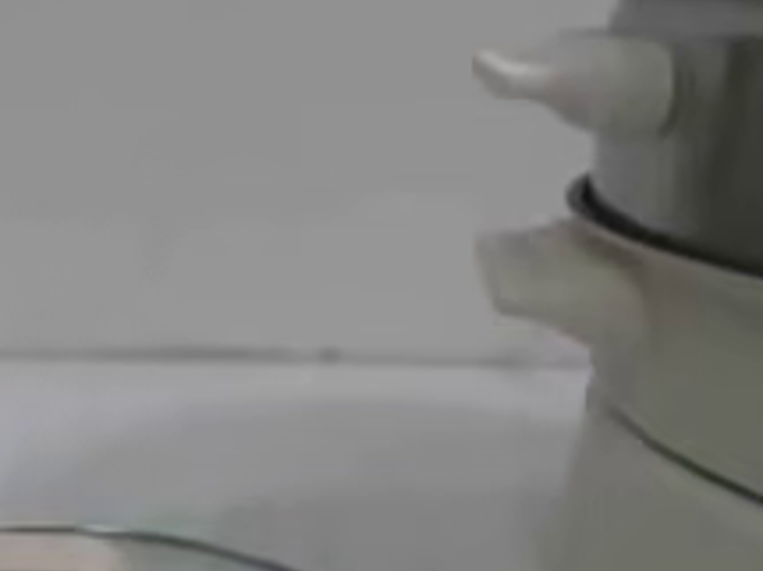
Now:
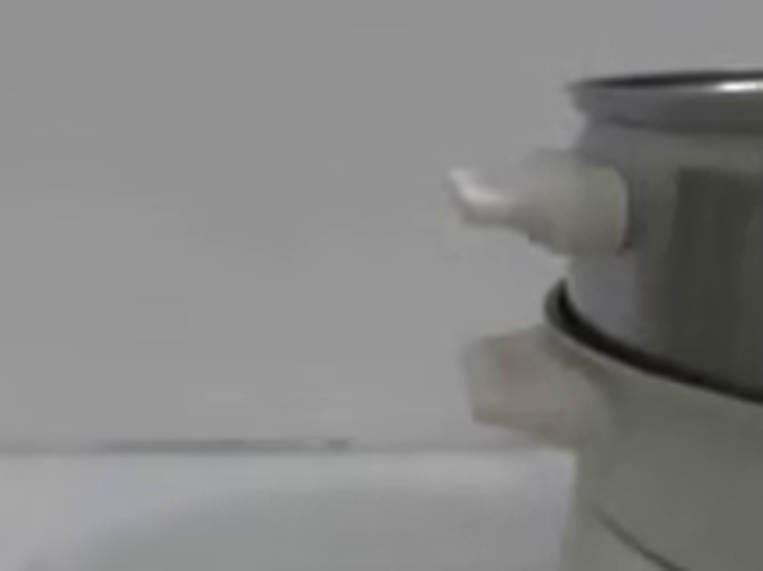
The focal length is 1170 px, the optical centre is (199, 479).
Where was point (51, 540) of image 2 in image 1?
[35, 442]
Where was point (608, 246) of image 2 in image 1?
[648, 122]
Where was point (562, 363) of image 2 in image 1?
[588, 253]
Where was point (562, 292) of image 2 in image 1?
[587, 185]
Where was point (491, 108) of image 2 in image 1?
[502, 1]
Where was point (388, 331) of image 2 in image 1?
[386, 235]
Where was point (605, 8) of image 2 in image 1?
out of view
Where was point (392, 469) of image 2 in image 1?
[386, 378]
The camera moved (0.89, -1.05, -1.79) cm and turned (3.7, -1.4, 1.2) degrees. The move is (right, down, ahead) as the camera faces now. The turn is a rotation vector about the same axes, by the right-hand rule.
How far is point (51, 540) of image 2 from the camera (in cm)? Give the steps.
In image 1: (35, 442)
Lens distortion: small
With the camera's turn undone = (35, 442) rotated by (-3.7, 1.4, -1.2) degrees = (64, 521)
Parallax in y = 521 - 540 = -19 px
Pixels from centre = 521 - 479 = 42 px
Depth = (focal length × move down - pixels from centre × move ahead) / parallax = (1170 × (-1.05) - 42 × (-1.79)) / (-19) = (-1228.5 - (-75.18)) / (-19) = -1153.32 / (-19) = 60.7 cm
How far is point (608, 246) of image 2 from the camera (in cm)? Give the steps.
In image 1: (648, 122)
Lens distortion: small
With the camera's turn undone = (648, 122) rotated by (-3.7, 1.4, -1.2) degrees = (666, 191)
Parallax in x = 666 - 608 = 58 px
Pixels from centre = 666 - 199 = 467 px
Depth = (focal length × move right - pixels from centre × move ahead) / parallax = (1170 × 0.89 - 467 × (-1.79)) / 58 = (1041.3 - (-835.93)) / 58 = 1877.23 / 58 = 32.4 cm
